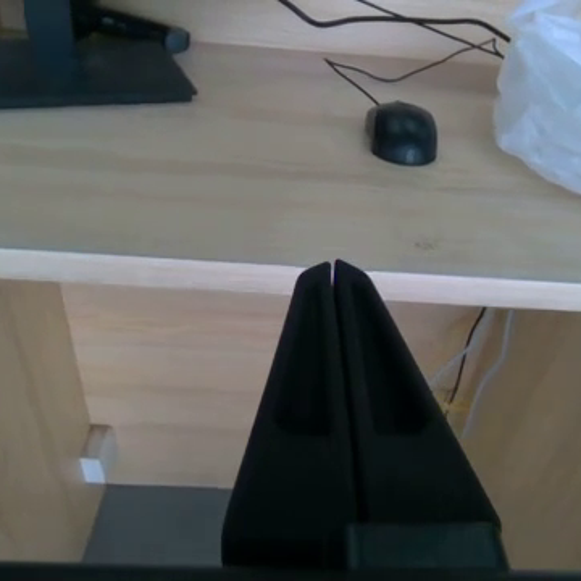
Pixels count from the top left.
Q: Is the measured width of the mouse below 1 inch? Yes or no?
A: No
Q: To be centred horizontally in the shot, must the mouse move to the right or to the left?
A: Left
